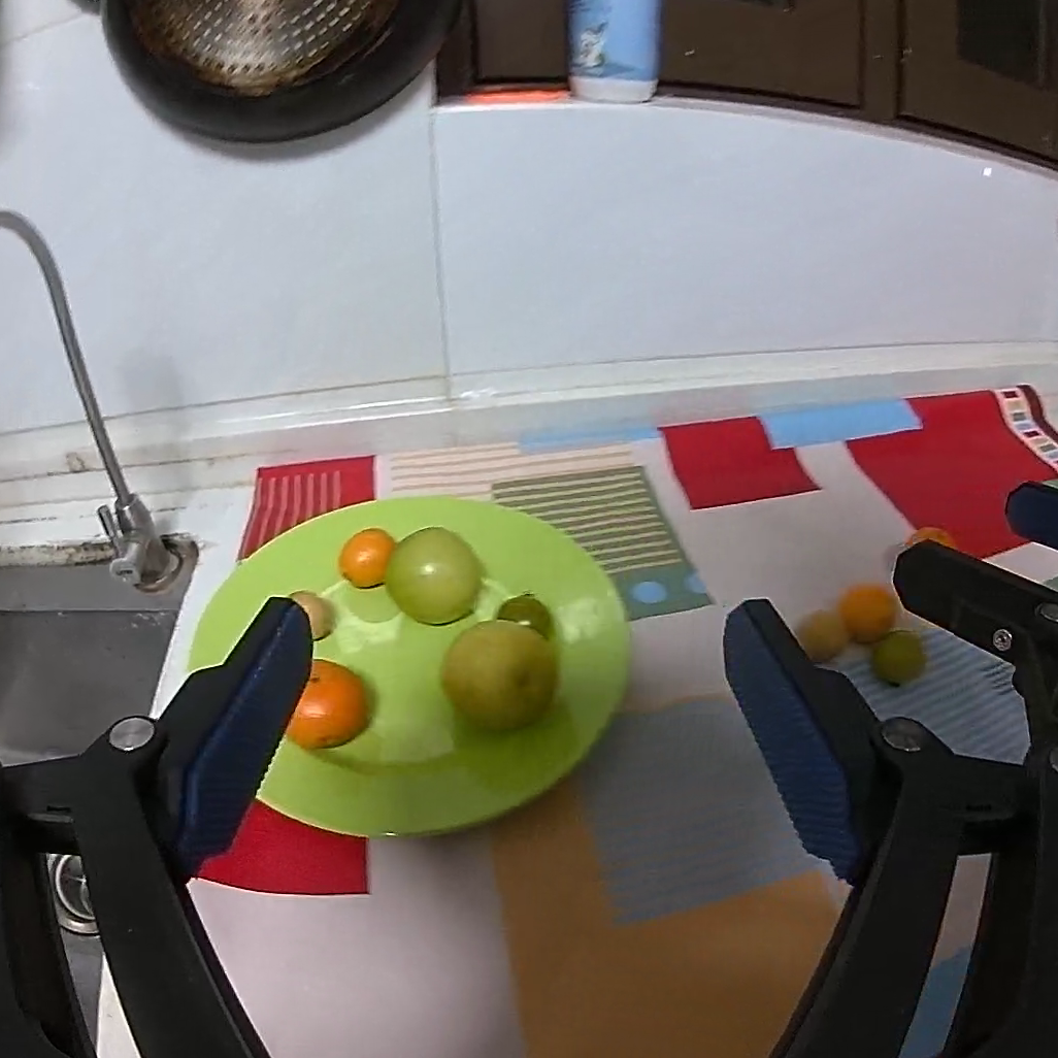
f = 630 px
Which sits closer to the camera, the yellow-green pear near 502,674 or the small yellow fruit near 822,633, in this frame?

Out of the yellow-green pear near 502,674 and the small yellow fruit near 822,633, closest to the camera is the yellow-green pear.

Edge to edge, how wide is the yellow-green pear near 502,674?

From the image, the width of the yellow-green pear near 502,674 is estimated at 5.0 centimetres.

Which is nearer in depth, the green apple near 433,574 or the lime green plate near 588,729?

When the green apple near 433,574 and the lime green plate near 588,729 are compared by distance to the camera, the closer is the lime green plate.

Please report the distance between the lens and the small green fruit near 899,657.

Measured from the camera, the small green fruit near 899,657 is 26.3 centimetres away.

